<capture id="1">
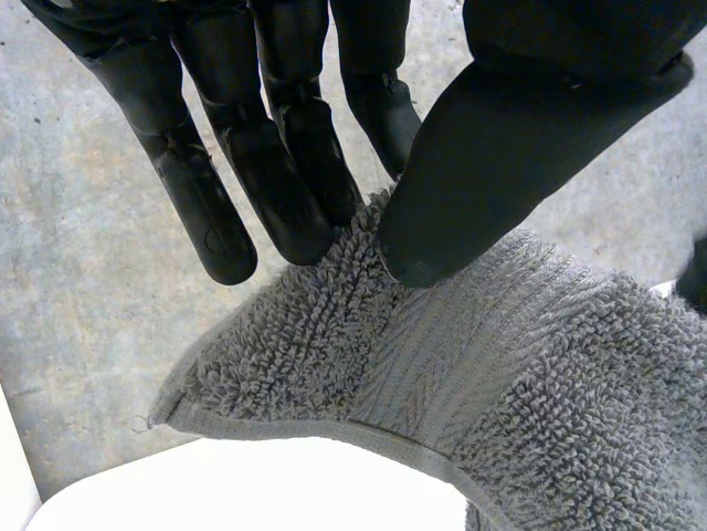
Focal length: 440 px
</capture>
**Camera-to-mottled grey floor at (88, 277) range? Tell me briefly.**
Close to 57.1 cm.

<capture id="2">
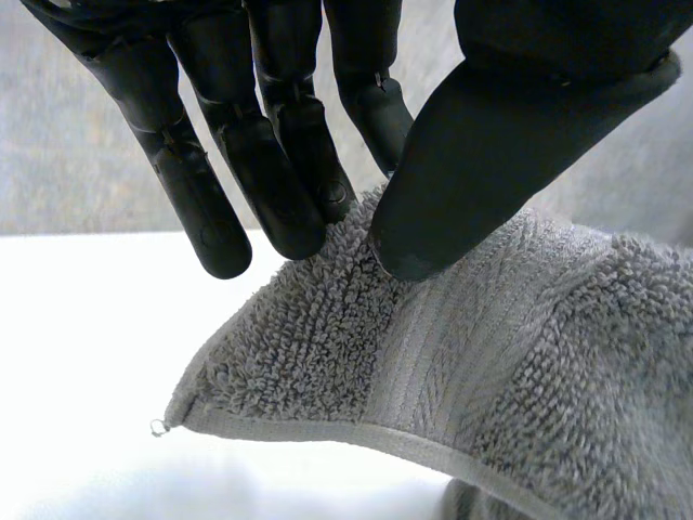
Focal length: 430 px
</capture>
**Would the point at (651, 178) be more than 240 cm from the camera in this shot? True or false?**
False

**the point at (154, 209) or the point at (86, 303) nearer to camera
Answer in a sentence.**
It's the point at (86, 303).

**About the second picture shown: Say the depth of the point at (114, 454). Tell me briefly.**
24.4 cm, roughly.

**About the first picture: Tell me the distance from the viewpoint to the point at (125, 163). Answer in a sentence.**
It's about 57.4 cm away.

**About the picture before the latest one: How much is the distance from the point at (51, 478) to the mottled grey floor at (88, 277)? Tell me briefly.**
~27.3 cm

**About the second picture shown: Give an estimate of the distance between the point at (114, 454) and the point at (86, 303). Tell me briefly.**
22.3 cm

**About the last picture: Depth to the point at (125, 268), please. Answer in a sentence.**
The camera is 51.3 cm from the point at (125, 268).

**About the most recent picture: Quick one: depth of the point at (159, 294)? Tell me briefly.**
Around 45.0 cm.

